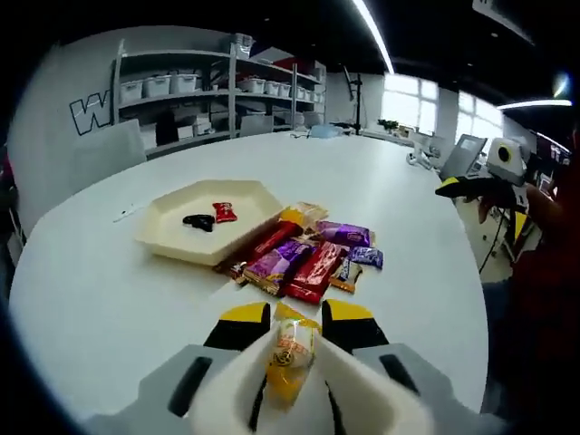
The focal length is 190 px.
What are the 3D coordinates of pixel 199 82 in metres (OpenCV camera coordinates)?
(-1.390, -2.012, 2.036)

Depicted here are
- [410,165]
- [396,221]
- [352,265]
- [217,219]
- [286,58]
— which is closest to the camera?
[352,265]

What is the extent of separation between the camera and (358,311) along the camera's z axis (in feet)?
0.284

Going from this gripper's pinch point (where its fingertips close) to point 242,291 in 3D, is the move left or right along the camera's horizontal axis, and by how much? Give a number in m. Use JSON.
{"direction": "left", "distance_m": 0.046}

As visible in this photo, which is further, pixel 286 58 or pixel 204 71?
pixel 286 58

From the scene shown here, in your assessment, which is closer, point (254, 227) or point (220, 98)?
point (254, 227)

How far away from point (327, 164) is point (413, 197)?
0.917 ft

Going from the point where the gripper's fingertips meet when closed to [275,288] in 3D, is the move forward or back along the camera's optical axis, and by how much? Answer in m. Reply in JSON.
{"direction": "forward", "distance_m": 0.033}

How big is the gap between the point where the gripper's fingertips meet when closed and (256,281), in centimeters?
5.3

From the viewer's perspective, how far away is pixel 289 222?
0.243 m

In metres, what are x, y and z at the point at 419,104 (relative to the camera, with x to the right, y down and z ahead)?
(3.400, -3.096, 3.694)

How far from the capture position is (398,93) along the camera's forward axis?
12.768ft

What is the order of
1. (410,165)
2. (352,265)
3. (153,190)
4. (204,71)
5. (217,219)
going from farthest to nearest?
(204,71)
(410,165)
(153,190)
(217,219)
(352,265)

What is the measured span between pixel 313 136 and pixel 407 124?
4666mm

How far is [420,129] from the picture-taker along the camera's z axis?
3973 millimetres

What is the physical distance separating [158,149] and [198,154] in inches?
53.31

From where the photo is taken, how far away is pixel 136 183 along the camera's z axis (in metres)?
0.434

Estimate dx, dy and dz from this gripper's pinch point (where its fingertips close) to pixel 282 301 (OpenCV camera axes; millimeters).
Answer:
(-8, 23, 34)

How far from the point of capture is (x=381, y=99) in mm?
4203

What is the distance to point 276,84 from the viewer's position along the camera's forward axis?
8.343ft

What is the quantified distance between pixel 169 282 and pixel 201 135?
7.730 ft

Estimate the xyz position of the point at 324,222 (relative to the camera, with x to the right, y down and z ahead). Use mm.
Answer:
(40, 5, 249)

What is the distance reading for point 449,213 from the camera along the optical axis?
0.323 meters

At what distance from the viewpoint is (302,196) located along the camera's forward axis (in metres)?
0.354

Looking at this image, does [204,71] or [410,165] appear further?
[204,71]

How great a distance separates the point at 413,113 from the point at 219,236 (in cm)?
576.4

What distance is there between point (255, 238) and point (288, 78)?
385.4cm
